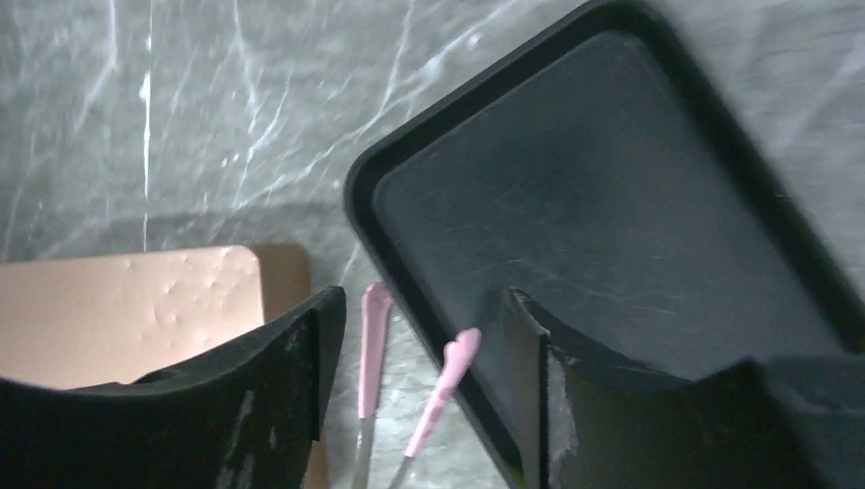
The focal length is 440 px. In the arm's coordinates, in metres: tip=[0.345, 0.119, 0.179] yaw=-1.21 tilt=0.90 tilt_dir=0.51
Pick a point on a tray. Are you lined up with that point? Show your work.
Tray: pixel (574, 185)
Going straight down, the gripper lands at: (477, 272)
Error right in the picture ≈ 0.066 m
Error up in the picture ≈ 0.059 m
Picture right, in the arm's axes = (cos(yaw), sin(yaw)) = (cos(-1.21), sin(-1.21)) = (0.353, -0.936)
Picture up, in the arm's axes = (-sin(yaw), cos(yaw)) = (0.936, 0.353)
Move = error right · picture right + error up · picture up = 0.066 · (0.353, -0.936) + 0.059 · (0.936, 0.353) = (0.079, -0.041) m
Target = tip + move = (0.345, 0.119) + (0.079, -0.041) = (0.424, 0.078) m
Length of the move = √(0.079² + (-0.041)²) = 0.089 m
Lined up (within 0.02 m)? 0.089 ≥ 0.02, so no
